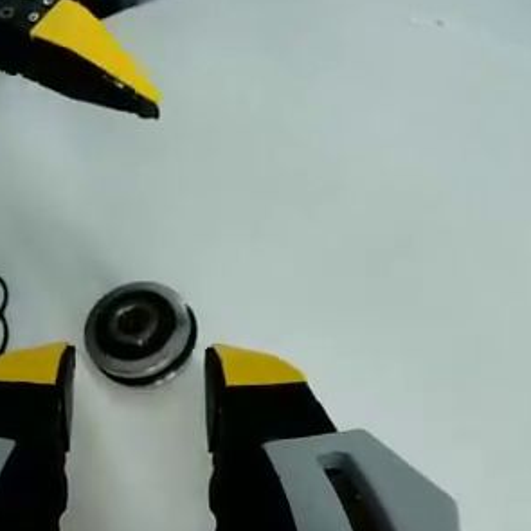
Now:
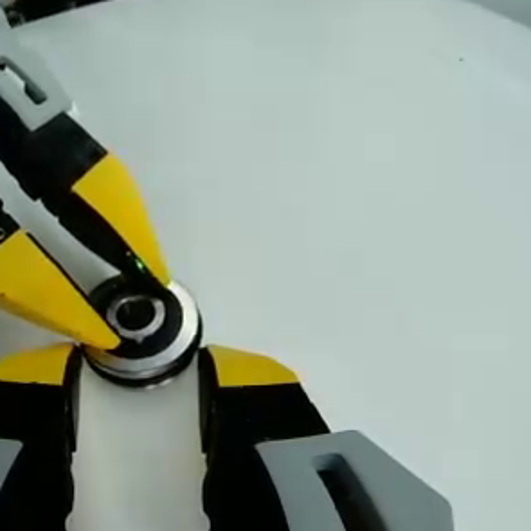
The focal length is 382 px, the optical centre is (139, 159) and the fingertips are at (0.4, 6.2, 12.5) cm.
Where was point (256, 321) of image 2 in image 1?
[256, 318]
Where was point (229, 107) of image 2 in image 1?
[215, 112]
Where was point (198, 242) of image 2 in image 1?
[193, 244]
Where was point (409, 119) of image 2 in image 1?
[393, 95]
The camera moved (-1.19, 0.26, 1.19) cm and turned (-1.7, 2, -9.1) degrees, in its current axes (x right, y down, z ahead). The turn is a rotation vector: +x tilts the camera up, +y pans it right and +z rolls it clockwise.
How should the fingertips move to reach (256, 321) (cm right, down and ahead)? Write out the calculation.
In image 1: (256, 318)
Lens distortion: large, but it mostly cancels out here
With the camera's turn undone = (256, 318) rotated by (1.7, -2, 9.1) degrees = (215, 319)
Shift in x = 215 - 256 = -41 px
Pixels from centre = 215 - 139 = 76 px
Depth = (focal length * move right - pixels from centre * move ahead) / shift = (382 * (-1.19) - 76 * 1.19) / (-41) = (-454.58 - 90.44) / (-41) = -545.02 / (-41) = 13.3 cm
Right of the camera: about 4.5 cm
Down from the camera: about 6.3 cm
Offset = (right, down, depth) - fingertips = (4.5, 6.3, 13.3) - (0.4, 6.2, 12.5) = (4.1, 0.1, 0.8) cm
Between the fingers? maybe
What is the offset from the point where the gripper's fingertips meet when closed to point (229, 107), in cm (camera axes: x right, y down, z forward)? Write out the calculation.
In image 1: (215, 112)
Lens distortion: small
With the camera's turn undone = (215, 112) rotated by (1.7, -2, 9.1) degrees = (209, 112)
Shift in x = 209 - 229 = -20 px
Pixels from centre = 209 - 139 = 70 px
Depth = (focal length * move right - pixels from centre * move ahead) / shift = (382 * (-1.19) - 70 * 1.19) / (-20) = (-454.58 - 83.3) / (-20) = -537.88 / (-20) = 26.9 cm
Right of the camera: about 6.5 cm
Down from the camera: about -3.8 cm
Offset = (right, down, depth) - fingertips = (6.5, -3.8, 26.9) - (0.4, 6.2, 12.5) = (6.1, -10.0, 14.4) cm
Between the fingers? no
